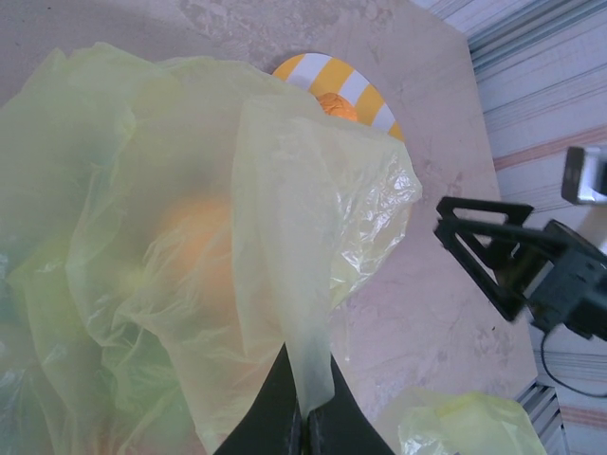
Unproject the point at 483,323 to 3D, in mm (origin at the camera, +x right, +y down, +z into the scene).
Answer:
(298, 160, 596)

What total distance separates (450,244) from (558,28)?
27.34 inches

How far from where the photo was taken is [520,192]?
0.765 meters

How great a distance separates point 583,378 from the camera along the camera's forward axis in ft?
2.305

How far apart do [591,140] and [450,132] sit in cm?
27.0

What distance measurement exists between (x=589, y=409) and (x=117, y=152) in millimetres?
908

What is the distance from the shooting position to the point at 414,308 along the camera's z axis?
486 mm

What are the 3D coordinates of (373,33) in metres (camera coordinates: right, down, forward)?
(0.109, -0.283, 0.543)

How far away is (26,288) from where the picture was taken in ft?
0.752

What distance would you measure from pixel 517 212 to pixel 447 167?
317mm

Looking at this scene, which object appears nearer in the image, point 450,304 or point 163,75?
point 163,75

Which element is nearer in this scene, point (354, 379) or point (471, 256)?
point (471, 256)

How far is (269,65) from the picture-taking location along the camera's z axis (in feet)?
1.316

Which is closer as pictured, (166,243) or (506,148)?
(166,243)

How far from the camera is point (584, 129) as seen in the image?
0.677 m

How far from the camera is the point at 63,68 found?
266 millimetres

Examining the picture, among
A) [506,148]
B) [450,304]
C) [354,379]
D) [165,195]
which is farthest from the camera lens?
[506,148]

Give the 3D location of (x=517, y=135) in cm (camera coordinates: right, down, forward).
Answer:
(45.4, -18.8, 76.3)

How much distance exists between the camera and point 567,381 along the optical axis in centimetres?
72.1

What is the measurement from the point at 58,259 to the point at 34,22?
0.171 m

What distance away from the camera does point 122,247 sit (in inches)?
10.28

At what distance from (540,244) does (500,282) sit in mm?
36

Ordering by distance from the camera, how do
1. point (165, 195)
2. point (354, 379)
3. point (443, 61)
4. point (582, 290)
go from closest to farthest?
point (582, 290) → point (165, 195) → point (354, 379) → point (443, 61)
